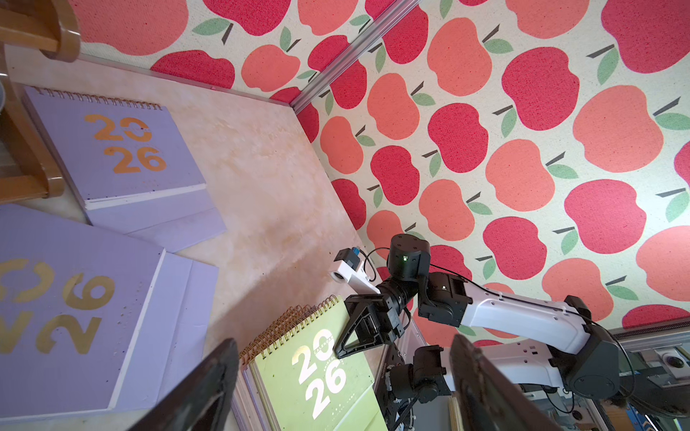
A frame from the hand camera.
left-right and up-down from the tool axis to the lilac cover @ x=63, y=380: left 0.23 m, then down 0.12 m
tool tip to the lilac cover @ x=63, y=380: 0.27 m
